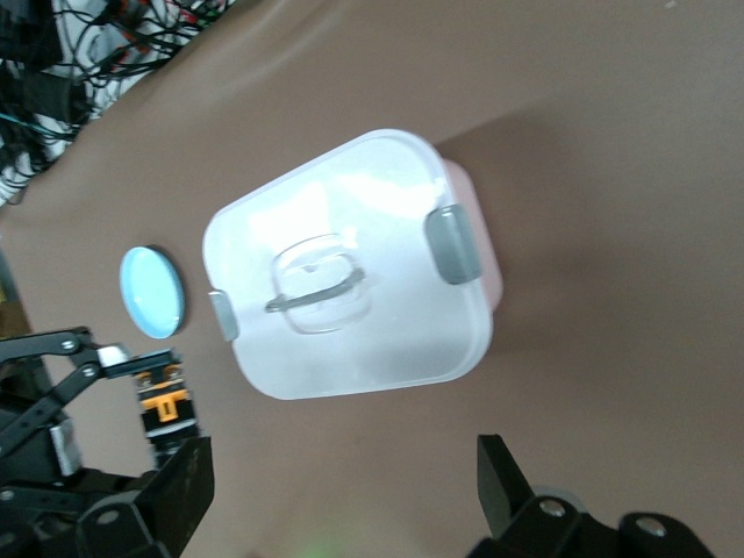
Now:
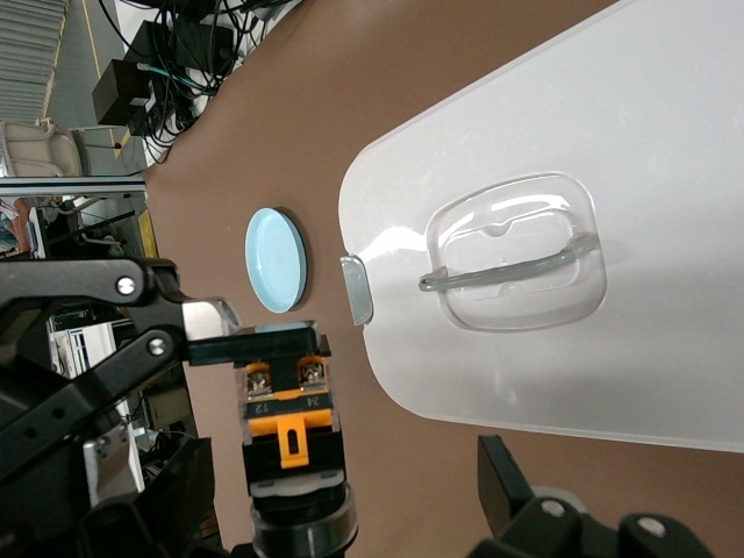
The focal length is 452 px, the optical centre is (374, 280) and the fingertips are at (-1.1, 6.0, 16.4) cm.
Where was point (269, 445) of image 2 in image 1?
[154, 412]
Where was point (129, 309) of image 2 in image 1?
[69, 356]
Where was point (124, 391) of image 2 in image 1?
[73, 396]
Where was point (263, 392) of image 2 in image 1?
[148, 386]
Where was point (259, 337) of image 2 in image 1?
[143, 359]
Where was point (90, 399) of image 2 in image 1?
[55, 403]
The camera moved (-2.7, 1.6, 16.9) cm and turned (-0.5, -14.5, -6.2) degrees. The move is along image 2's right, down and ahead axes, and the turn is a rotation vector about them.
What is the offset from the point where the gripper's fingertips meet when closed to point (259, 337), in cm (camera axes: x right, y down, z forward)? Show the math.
Same point in image 1: (143, 359)
Lens distortion: too large to triangulate
Depth by eye ≈ 17.4 cm
Right of the camera = (x − centre x) × depth / focal length = (259 − 374) × 17.4 / 452 = -4.4 cm
Down from the camera = (y − centre y) × depth / focal length = (337 − 280) × 17.4 / 452 = 2.2 cm
From the fingertips = (right, down, depth) − fingertips = (-4.4, 2.2, 17.4) − (-1.1, 6.0, 16.4) = (-3.3, -3.8, 1.0) cm
Would the fingertips close on that exact spot? no
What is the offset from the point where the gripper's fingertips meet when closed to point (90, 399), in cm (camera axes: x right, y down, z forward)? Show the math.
Same point in image 1: (55, 403)
Lens distortion: small
Without the rotation = (55, 403) rotated by (0.5, 14.5, 6.2) degrees = (194, 358)
Shift in x = 194 − 90 = 104 px
Pixels from centre = 194 − 374 = -180 px
Depth = (focal length × move right − pixels from centre × move ahead) / shift = (452 × (-2.7) − (-180) × 16.9) / 104 = (-1220.4 − (-3042)) / 104 = 1821.6 / 104 = 17.5 cm
Right of the camera ≈ -11.2 cm
Down from the camera ≈ 4.7 cm
From the fingertips = (right, down, depth) − fingertips = (-11.2, 4.7, 17.5) − (-1.1, 6.0, 16.4) = (-10.1, -1.3, 1.1) cm
Would the fingertips close on that exact spot? no
